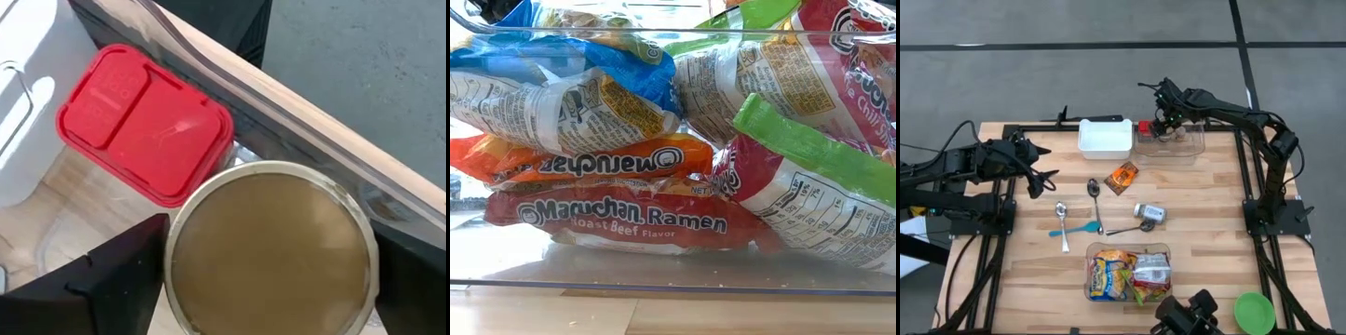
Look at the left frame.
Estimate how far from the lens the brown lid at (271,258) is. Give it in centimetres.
8.4cm.

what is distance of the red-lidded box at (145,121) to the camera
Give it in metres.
0.134m.

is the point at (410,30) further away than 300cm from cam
No.

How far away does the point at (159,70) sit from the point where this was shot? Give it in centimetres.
13.7cm.

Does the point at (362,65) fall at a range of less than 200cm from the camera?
Yes.

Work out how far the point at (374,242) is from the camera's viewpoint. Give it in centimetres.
8.6cm.

